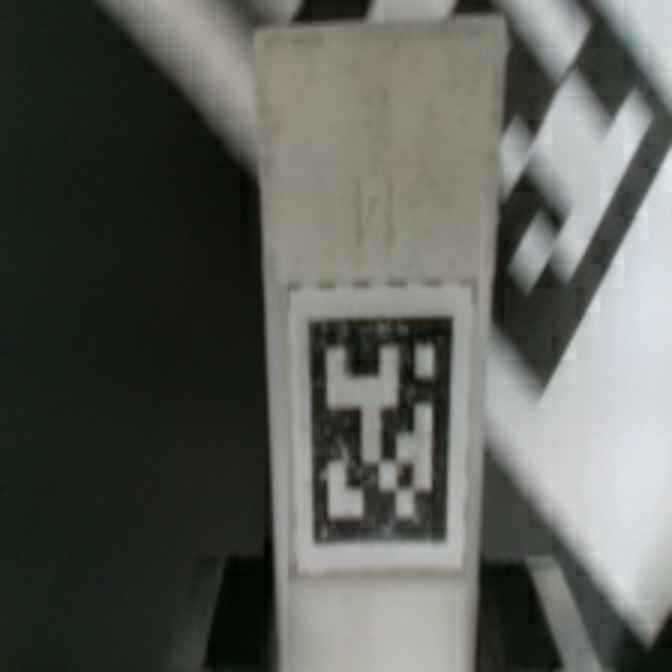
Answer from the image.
estimated depth of the spot at <244, 547> (meters) = 0.123
the spot at <652, 532> camera range (meters) = 0.124
the spot at <37, 286> depth from viewpoint (meters) = 0.110
the spot at <157, 187> depth (from camera) (meters) = 0.107
